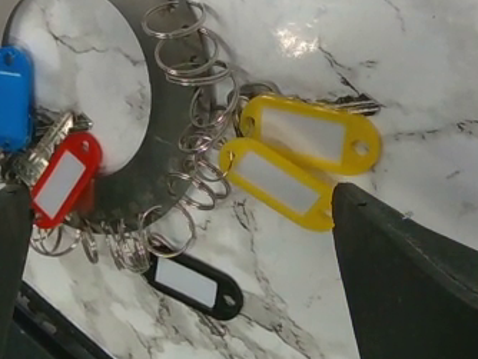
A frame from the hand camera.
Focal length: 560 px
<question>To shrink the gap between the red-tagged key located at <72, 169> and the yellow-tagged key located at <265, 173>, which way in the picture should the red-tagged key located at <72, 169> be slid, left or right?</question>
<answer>right</answer>
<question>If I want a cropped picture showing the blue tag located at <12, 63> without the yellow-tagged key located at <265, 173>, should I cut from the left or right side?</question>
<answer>right</answer>
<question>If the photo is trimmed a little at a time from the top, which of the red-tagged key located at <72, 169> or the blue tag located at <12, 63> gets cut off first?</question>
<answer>the blue tag</answer>
